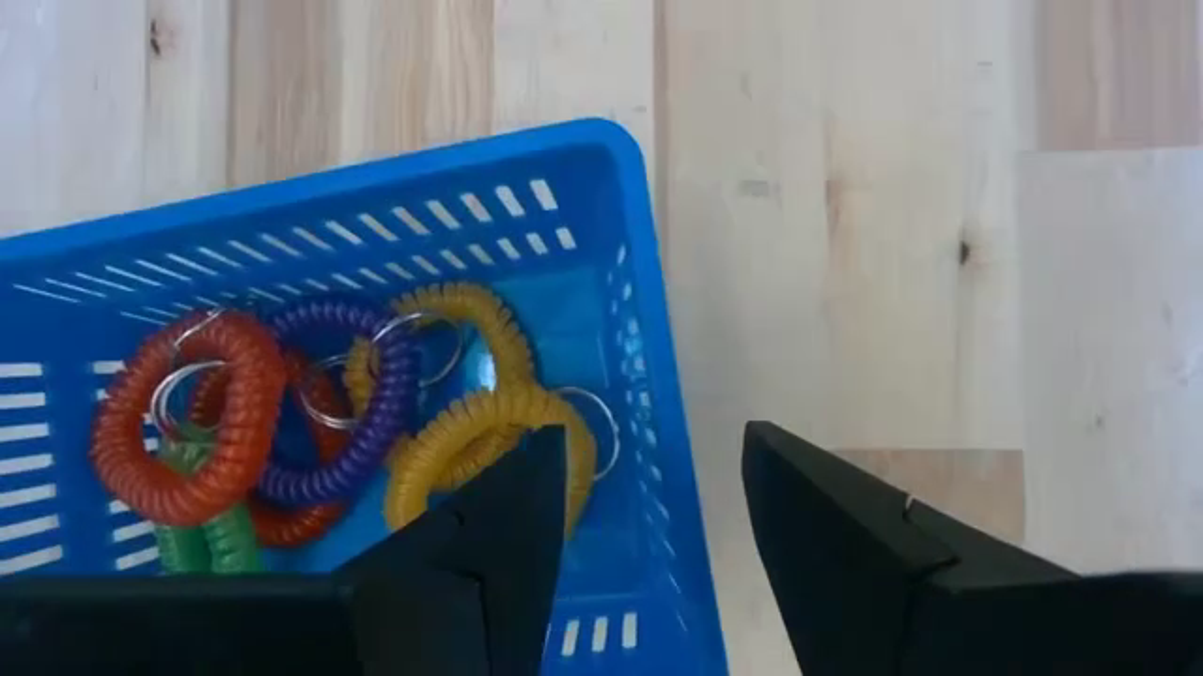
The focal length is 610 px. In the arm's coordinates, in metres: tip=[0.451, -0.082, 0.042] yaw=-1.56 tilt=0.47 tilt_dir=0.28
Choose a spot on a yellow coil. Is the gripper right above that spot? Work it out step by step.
Yellow coil: pixel (480, 442)
Where the gripper would land: (661, 449)
Error right in the image ≈ -0.046 m
Error up in the image ≈ -0.001 m
Image right, in the arm's axes = (cos(yaw), sin(yaw)) = (cos(-1.56), sin(-1.56)) = (0.011, -1.000)
Image up, in the arm's axes = (-sin(yaw), cos(yaw)) = (1.000, 0.011)
Move = error right × image right + error up × image up = -0.046 × (0.011, -1.000) + (-0.001) × (1.000, 0.011) = (-0.002, 0.046) m
Goal = tip + move = (0.451, -0.082) + (-0.002, 0.046) = (0.449, -0.036) m
Length of the move = √((-0.002)² + 0.046²) = 0.046 m
Lined up (within 0.02 m)? 0.046 ≥ 0.02, so no
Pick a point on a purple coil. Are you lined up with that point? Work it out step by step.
Purple coil: pixel (359, 402)
Where the gripper would land: (661, 449)
Error right in the image ≈ -0.077 m
Error up in the image ≈ 0.009 m
Image right, in the arm's axes = (cos(yaw), sin(yaw)) = (cos(-1.56), sin(-1.56)) = (0.011, -1.000)
Image up, in the arm's axes = (-sin(yaw), cos(yaw)) = (1.000, 0.011)
Move = error right × image right + error up × image up = -0.077 × (0.011, -1.000) + 0.009 × (1.000, 0.011) = (0.008, 0.077) m
Goal = tip + move = (0.451, -0.082) + (0.008, 0.077) = (0.459, -0.005) m
Length of the move = √(0.008² + 0.077²) = 0.077 m
Lined up (within 0.02 m)? 0.077 ≥ 0.02, so no
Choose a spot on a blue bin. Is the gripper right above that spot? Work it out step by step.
Blue bin: pixel (649, 303)
Where the gripper would land: (661, 449)
Error right in the image ≈ -0.002 m
Error up in the image ≈ 0.025 m
Image right, in the arm's axes = (cos(yaw), sin(yaw)) = (cos(-1.56), sin(-1.56)) = (0.011, -1.000)
Image up, in the arm's axes = (-sin(yaw), cos(yaw)) = (1.000, 0.011)
Move = error right × image right + error up × image up = -0.002 × (0.011, -1.000) + 0.025 × (1.000, 0.011) = (0.025, 0.002) m
Goal = tip + move = (0.451, -0.082) + (0.025, 0.002) = (0.476, -0.080) m
Length of the move = √(0.025² + 0.002²) = 0.025 m
Lined up (within 0.02 m)? 0.025 ≥ 0.02, so no
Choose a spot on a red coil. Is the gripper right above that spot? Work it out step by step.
Red coil: pixel (179, 442)
Where the gripper would land: (661, 449)
Error right in the image ≈ -0.113 m
Error up in the image ≈ 0.000 m
Image right, in the arm's axes = (cos(yaw), sin(yaw)) = (cos(-1.56), sin(-1.56)) = (0.011, -1.000)
Image up, in the arm's axes = (-sin(yaw), cos(yaw)) = (1.000, 0.011)
Move = error right × image right + error up × image up = -0.113 × (0.011, -1.000) + 0.000 × (1.000, 0.011) = (-0.001, 0.113) m
Goal = tip + move = (0.451, -0.082) + (-0.001, 0.113) = (0.450, 0.031) m
Length of the move = √((-0.001)² + 0.113²) = 0.113 m
Lined up (within 0.02 m)? 0.113 ≥ 0.02, so no
